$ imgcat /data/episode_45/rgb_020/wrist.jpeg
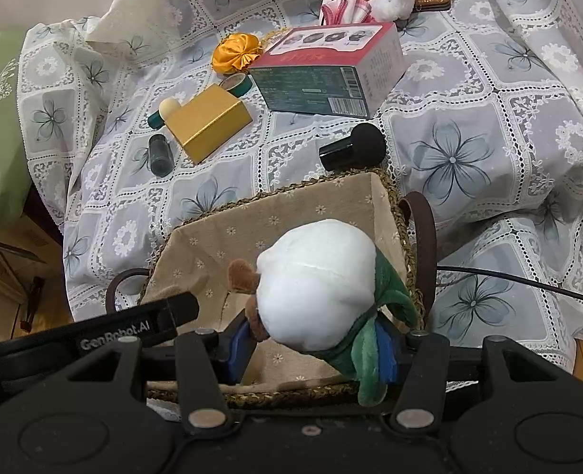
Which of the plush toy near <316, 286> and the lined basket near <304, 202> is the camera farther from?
lined basket
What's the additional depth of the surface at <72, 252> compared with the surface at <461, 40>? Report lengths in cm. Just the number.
9.8
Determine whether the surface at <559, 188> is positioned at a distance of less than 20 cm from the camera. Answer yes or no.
no
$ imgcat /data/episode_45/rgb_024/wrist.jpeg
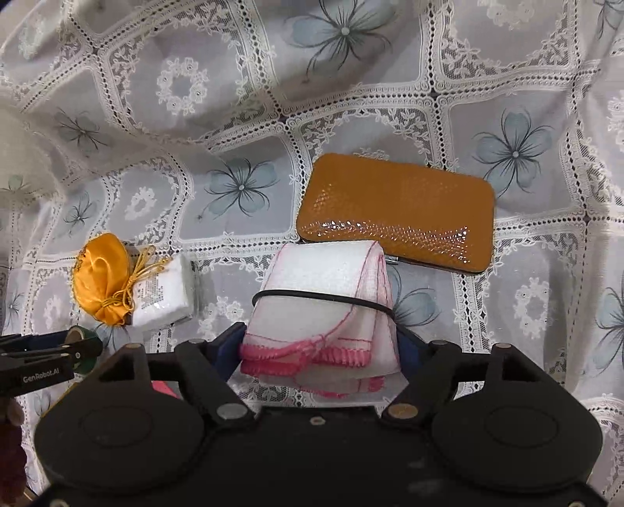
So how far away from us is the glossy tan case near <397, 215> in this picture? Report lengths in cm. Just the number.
20.9
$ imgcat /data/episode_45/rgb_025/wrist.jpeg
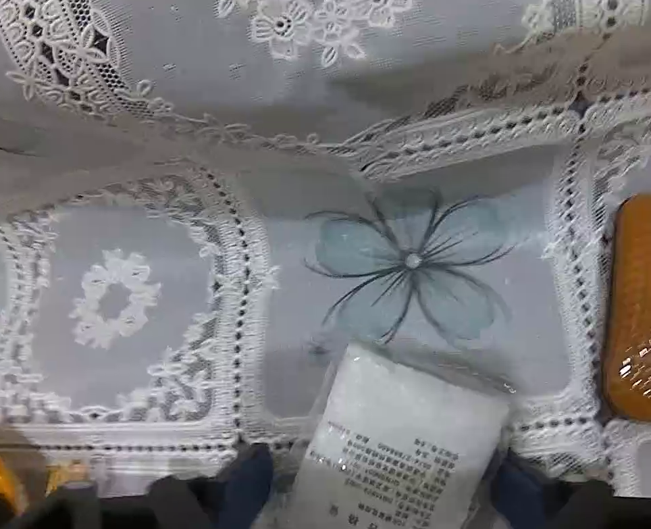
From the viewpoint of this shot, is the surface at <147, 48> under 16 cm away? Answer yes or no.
yes
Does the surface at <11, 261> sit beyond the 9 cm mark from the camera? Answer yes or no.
yes
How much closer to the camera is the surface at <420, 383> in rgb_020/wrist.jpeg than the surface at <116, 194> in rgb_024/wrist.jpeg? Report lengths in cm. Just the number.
21.6
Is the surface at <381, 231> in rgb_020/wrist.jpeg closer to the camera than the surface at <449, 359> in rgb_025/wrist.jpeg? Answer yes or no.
no
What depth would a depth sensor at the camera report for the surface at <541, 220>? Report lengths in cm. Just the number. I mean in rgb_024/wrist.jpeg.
17.6
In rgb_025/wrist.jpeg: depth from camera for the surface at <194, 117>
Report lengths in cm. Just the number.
12.4
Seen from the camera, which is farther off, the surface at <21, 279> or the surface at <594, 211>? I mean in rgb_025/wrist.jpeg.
surface at <21, 279>
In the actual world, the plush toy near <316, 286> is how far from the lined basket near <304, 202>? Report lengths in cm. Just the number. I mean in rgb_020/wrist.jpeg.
22.1
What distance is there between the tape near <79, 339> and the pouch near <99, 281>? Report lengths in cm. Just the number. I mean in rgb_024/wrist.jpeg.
5.5
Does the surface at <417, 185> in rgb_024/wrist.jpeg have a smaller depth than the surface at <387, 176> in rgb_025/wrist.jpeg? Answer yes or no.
no
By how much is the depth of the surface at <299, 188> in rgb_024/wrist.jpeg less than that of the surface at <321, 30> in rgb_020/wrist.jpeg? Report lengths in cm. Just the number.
10.1
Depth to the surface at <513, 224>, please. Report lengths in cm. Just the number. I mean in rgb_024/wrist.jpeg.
19.8
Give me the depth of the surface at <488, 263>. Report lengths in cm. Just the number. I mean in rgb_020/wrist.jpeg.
28.5
